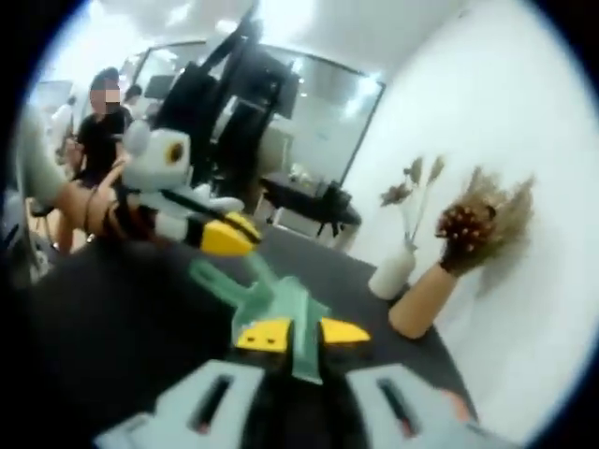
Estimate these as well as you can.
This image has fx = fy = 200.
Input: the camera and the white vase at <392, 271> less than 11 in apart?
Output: No
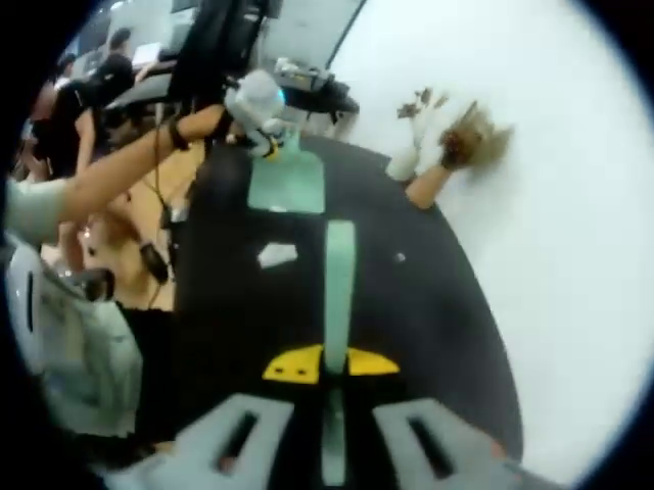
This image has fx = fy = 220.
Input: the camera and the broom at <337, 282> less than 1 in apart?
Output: No
